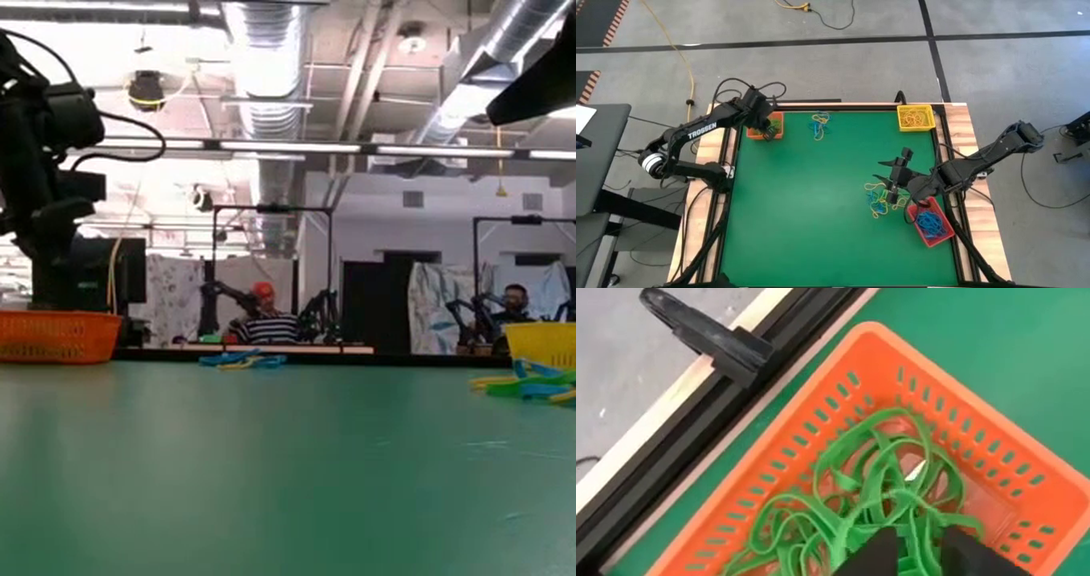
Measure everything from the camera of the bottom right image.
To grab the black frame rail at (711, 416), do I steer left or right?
From what I can see, left.
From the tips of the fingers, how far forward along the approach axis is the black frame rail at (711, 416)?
Around 0.104 m to go.
